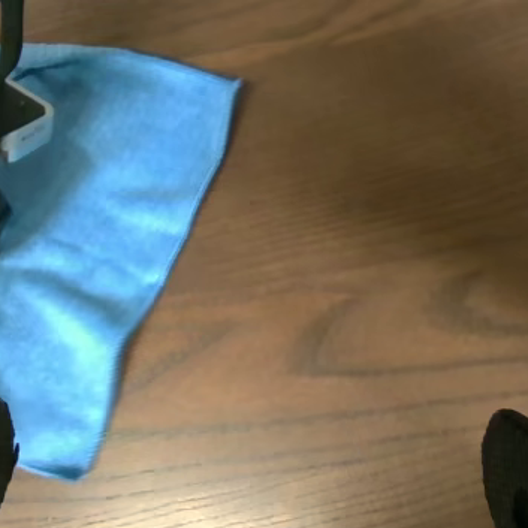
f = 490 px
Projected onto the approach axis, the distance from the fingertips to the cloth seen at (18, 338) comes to 20.3 centimetres.
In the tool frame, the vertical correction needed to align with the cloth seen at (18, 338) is 10.8 centimetres down.
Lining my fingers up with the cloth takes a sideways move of 15.4 centimetres to the left.
